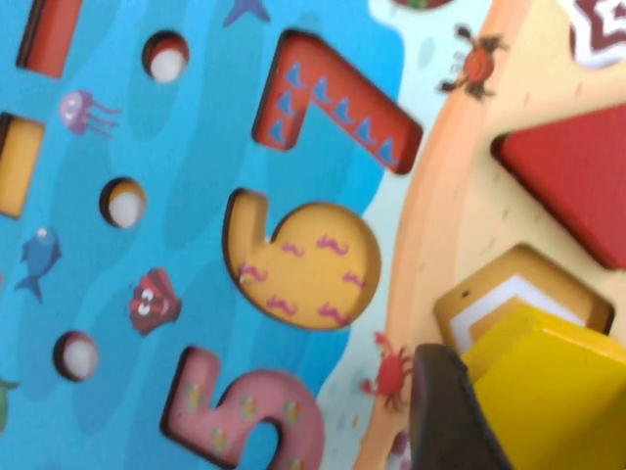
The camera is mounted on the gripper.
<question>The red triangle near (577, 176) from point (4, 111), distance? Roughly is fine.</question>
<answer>140 mm</answer>
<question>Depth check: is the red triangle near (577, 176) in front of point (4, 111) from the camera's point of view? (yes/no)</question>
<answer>yes</answer>
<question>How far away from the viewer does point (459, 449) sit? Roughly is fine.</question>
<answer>77 mm</answer>
